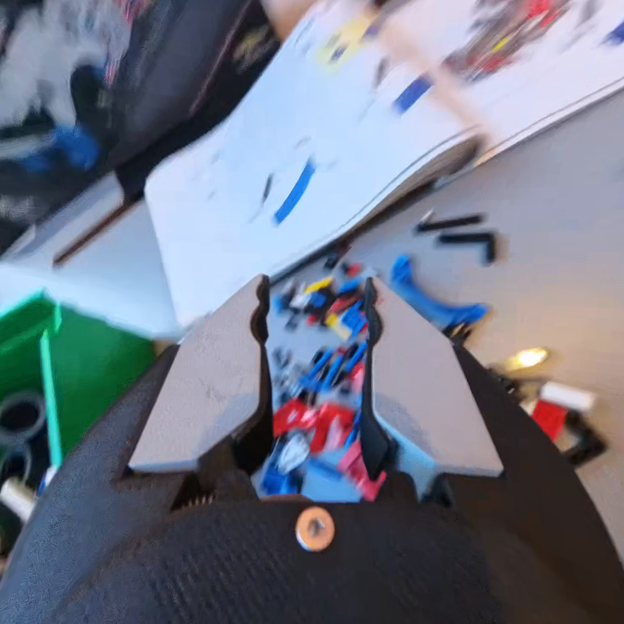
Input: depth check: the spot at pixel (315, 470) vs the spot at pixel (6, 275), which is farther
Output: The farther one is the spot at pixel (6, 275).
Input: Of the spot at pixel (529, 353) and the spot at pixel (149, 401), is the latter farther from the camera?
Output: no
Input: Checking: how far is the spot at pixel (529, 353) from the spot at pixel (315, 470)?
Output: I get 16.2 cm.
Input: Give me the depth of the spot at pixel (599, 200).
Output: 20.9 cm from the camera.
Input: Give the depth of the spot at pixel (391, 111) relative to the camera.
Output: Maybe 22.6 cm.
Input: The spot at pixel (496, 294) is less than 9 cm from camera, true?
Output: no
